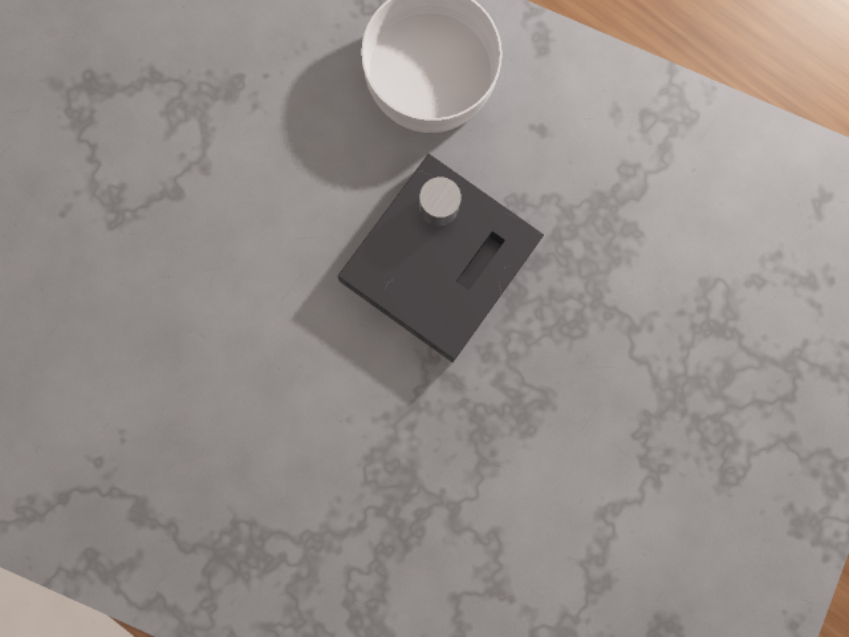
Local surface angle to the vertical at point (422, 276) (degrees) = 90°
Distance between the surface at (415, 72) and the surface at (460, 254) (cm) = 10.5 cm
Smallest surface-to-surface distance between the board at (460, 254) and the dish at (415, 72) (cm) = 1.4 cm
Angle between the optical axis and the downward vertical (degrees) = 7°
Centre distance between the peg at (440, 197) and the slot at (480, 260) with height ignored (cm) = 3.5 cm
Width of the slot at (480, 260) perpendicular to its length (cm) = 0.8 cm
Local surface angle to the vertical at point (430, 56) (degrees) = 90°
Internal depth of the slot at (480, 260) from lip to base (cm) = 1.5 cm
